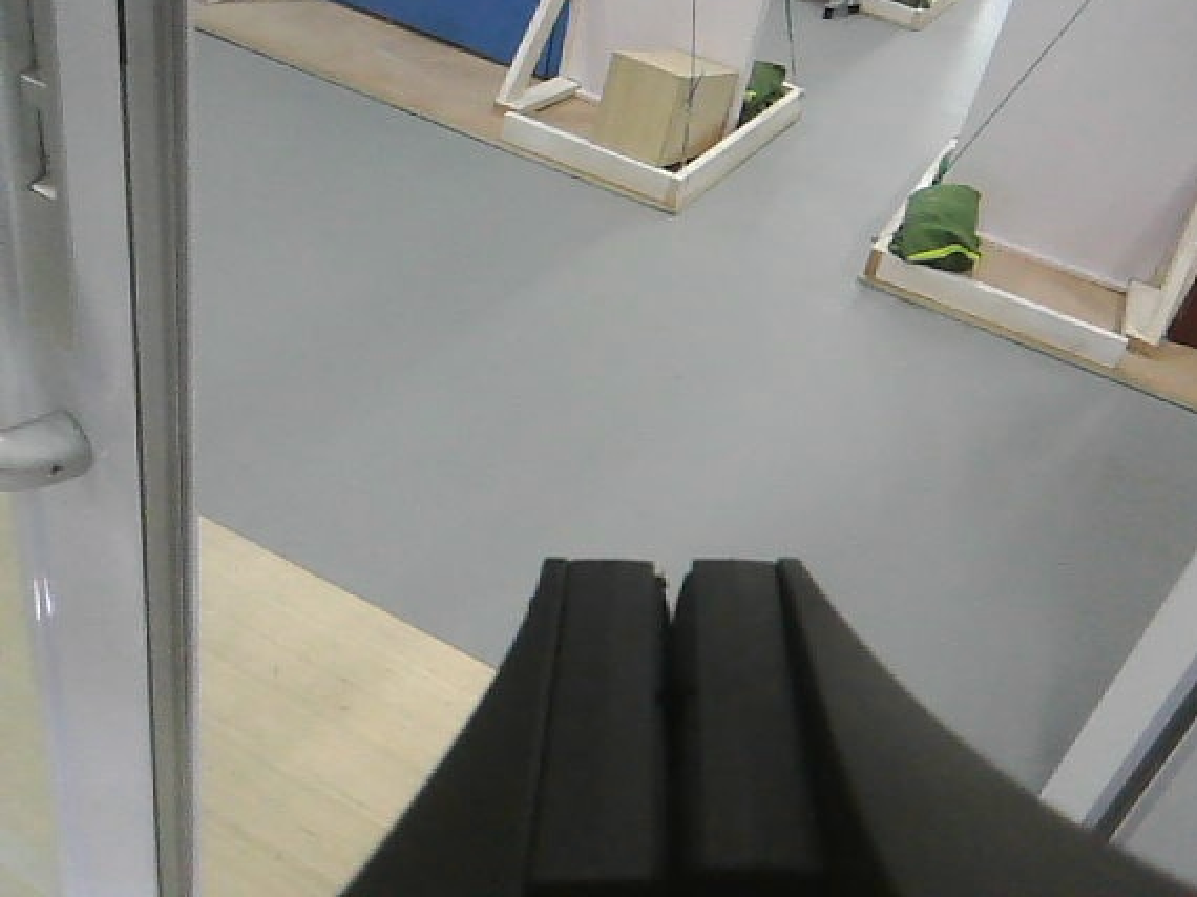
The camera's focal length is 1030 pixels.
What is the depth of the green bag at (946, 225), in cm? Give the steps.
True span ≈ 18.8 cm
Edge pixels: (904, 216), (977, 233)
Apparent span = √((977 − 904)² + (233 − 216)²) = 75 px
Distance = focal length × true span ÷ apparent span = 1030 × 18.8 ÷ 75 = 258.2 cm
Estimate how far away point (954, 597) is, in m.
1.67
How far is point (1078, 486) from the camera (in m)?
2.03
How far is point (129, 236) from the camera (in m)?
0.37
